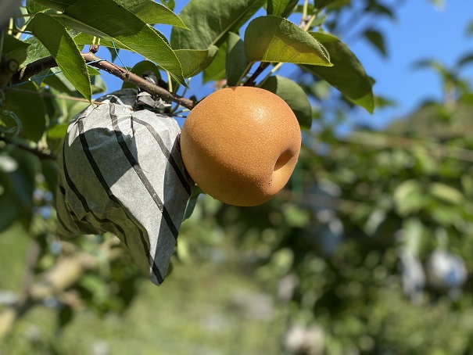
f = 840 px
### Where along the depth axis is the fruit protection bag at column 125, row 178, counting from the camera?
0.659 m

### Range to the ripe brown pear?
0.659 m

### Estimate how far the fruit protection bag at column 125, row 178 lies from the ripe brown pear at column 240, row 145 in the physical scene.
0.094 m

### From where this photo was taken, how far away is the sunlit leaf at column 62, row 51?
0.633 m

